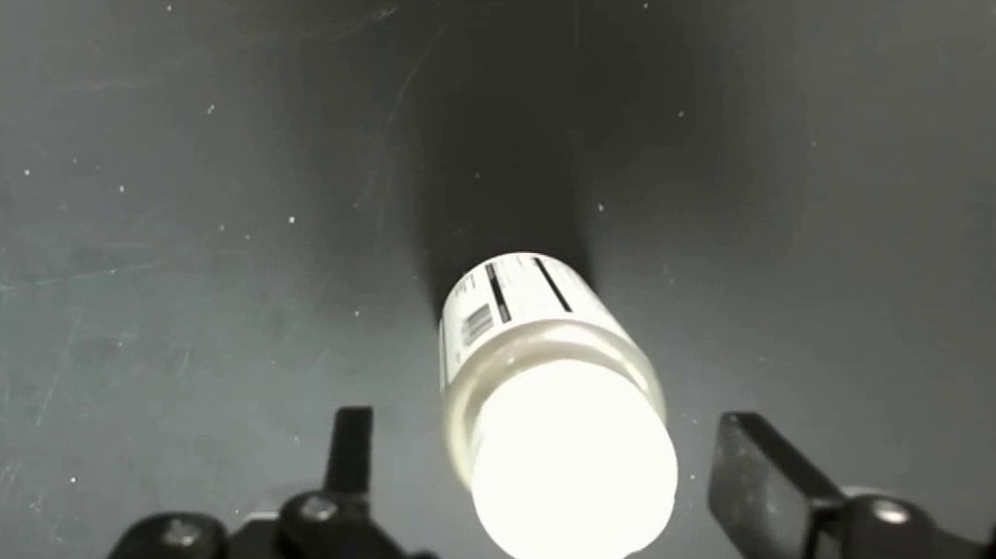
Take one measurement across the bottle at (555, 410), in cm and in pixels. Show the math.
True size ~ 4.8 cm
Edge pixels: (444, 435), (660, 387)
Apparent size = sqrt((660 - 444)**2 + (435 - 387)**2) = 221 px
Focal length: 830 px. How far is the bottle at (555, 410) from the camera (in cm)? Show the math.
Depth = focal length * true size / apparent size = 830 * 4.8 / 221 = 18.0 cm
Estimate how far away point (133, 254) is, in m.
0.261
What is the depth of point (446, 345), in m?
0.219
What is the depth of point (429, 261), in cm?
25.9
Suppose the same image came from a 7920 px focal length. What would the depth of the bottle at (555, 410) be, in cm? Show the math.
Depth = focal length * true size / apparent size = 7920 * 4.8 / 221 = 172.0 cm
